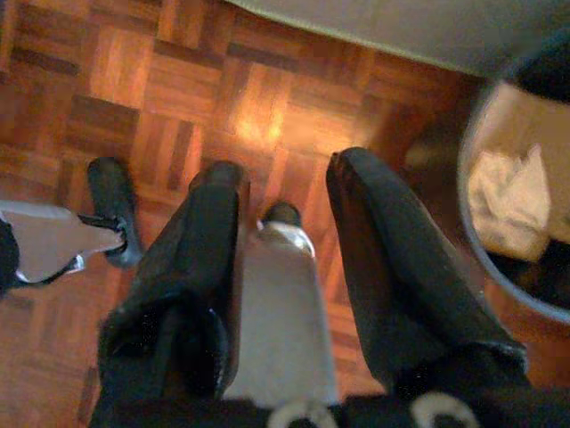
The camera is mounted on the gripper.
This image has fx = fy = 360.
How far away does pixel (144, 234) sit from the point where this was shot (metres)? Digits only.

0.667

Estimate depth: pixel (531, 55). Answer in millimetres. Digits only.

353

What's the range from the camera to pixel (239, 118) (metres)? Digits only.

0.632

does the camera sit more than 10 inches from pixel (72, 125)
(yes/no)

yes

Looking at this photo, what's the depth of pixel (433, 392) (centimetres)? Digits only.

8.1

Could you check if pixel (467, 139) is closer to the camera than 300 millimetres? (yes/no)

no

